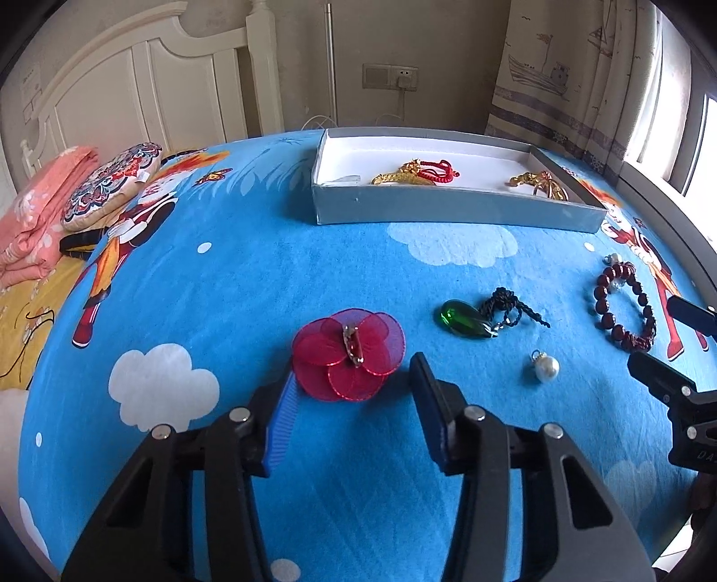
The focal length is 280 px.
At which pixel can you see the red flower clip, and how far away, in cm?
[350,358], 10.8 cm

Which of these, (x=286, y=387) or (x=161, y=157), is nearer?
(x=286, y=387)

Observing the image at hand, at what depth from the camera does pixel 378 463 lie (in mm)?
99

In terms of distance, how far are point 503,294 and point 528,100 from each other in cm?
64.2

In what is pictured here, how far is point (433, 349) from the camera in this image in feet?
0.439

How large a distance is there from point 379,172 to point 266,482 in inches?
10.66

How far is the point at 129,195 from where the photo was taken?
1.517ft

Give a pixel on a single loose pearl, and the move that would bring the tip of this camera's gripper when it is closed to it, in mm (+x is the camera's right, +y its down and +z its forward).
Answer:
(546, 366), offset (96, 1, -18)

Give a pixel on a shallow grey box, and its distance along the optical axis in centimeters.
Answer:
(448, 208), 19.2 centimeters

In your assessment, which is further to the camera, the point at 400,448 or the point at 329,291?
the point at 329,291

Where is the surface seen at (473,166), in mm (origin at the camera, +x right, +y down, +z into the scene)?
(137, -152, 281)

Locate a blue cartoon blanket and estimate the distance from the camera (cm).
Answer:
(269,278), 16.8 cm

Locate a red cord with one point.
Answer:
[446, 177]

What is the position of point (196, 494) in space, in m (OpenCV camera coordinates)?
(-0.072, 0.090, 0.084)

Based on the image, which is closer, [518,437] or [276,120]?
[518,437]

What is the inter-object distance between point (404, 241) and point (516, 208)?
10.2 cm

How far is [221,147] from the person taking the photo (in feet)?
1.124

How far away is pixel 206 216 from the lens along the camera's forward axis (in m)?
0.222

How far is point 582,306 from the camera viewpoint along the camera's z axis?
0.484 ft

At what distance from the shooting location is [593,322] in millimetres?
139

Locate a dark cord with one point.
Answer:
(502, 300)

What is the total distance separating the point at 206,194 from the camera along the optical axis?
24.8 cm

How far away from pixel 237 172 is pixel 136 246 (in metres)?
0.141
